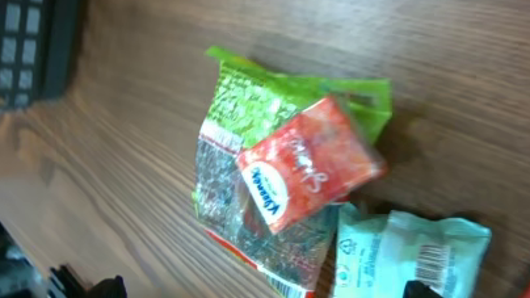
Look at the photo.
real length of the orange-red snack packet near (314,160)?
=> approximately 70 mm
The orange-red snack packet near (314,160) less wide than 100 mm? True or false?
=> true
